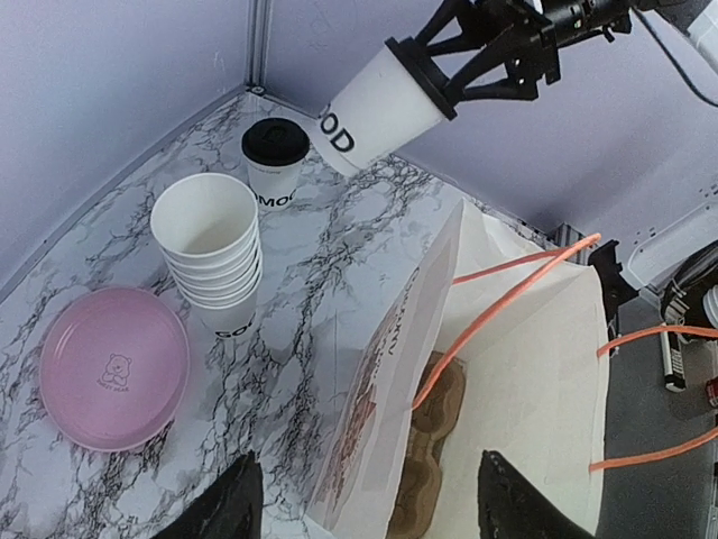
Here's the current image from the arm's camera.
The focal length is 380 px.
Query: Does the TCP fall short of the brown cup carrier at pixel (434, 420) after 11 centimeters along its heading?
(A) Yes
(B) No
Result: A
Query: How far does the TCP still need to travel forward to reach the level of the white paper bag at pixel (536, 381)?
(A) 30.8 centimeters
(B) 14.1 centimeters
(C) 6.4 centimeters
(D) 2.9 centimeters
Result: B
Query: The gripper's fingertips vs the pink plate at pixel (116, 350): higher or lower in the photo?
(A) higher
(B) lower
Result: B
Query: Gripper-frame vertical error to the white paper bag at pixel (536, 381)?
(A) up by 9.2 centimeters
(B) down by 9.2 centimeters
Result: B
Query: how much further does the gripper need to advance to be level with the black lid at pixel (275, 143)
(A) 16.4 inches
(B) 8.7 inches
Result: A
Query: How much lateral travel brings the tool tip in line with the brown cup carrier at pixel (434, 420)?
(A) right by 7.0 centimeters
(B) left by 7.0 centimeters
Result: A
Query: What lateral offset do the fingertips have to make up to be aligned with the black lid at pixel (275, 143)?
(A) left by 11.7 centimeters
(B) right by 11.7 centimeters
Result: A
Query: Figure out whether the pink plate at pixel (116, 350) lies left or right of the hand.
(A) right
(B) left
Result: B
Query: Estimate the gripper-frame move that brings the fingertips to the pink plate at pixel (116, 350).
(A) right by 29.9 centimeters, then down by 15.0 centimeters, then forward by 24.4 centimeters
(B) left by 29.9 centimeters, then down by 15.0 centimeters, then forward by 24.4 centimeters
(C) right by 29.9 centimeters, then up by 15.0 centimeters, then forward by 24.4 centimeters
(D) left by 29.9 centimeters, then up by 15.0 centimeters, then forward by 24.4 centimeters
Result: B
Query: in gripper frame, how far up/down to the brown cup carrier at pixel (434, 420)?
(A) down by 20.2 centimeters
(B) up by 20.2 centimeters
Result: A
